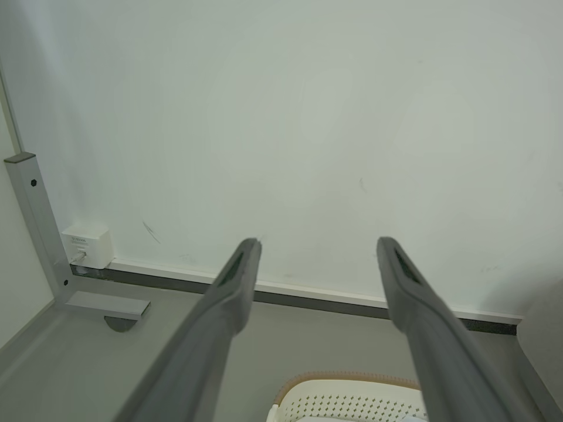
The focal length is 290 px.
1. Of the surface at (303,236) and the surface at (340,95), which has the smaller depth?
surface at (340,95)
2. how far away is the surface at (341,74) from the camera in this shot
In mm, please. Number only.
476
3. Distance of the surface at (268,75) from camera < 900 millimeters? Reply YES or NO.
YES
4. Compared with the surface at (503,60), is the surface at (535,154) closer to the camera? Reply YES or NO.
NO
